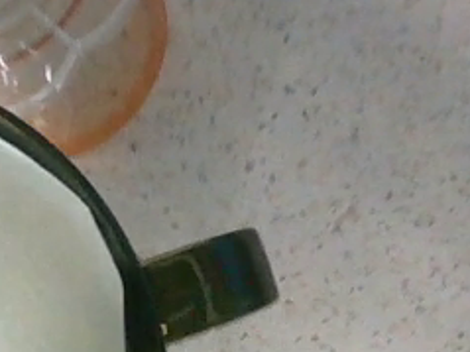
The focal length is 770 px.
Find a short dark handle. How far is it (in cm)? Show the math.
Pixel: (213, 280)
Opposite edges: (198, 242), (225, 324)
Span in the image = √((225 - 198)² + (324 - 242)²) = 86 px
Actual span ≈ 1.4 cm
Distance = focal length × actual span / span in the image = 770 × 1.4 / 86 = 12.5 cm
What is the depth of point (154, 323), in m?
0.110
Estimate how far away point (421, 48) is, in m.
0.316
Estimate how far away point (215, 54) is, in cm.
31.2
